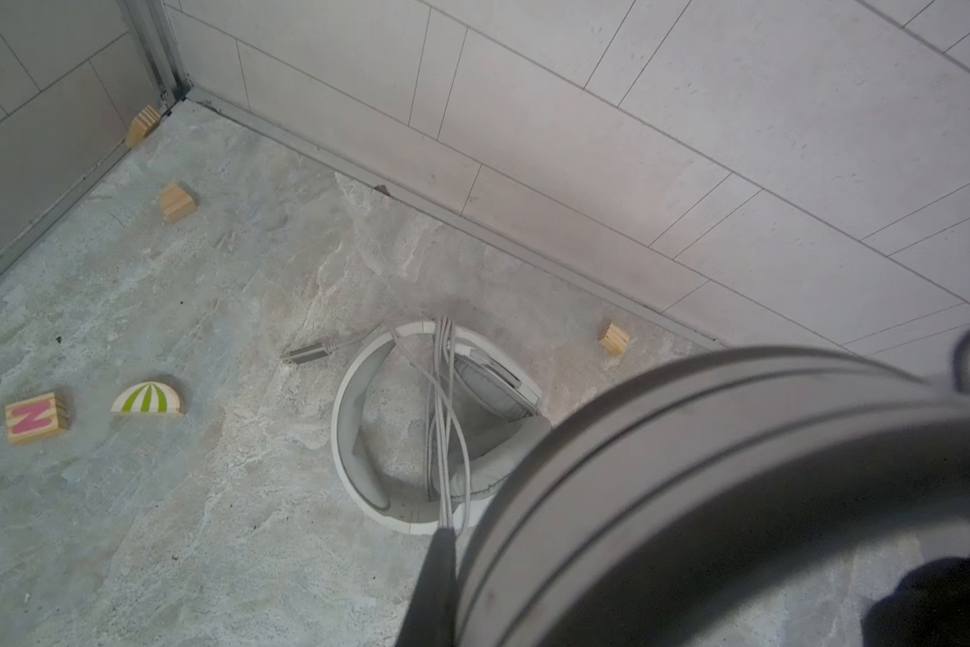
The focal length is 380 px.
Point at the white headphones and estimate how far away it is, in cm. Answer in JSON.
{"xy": [495, 380], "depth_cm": 34.7}
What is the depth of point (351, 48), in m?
0.404
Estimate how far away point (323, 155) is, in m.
0.496
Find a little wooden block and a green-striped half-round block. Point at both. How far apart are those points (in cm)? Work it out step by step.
Little wooden block: pixel (36, 418), depth ≈ 30.3 cm
Green-striped half-round block: pixel (150, 397), depth ≈ 32.9 cm
Gap in the image plane ≈ 7.2 cm
Depth gap = 32.9 - 30.3 = 2.6 cm
Total distance = √(gap in the image plane² + depth gap²) = √(7.2² + 2.6²) = 7.7 cm
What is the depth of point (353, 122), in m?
0.478
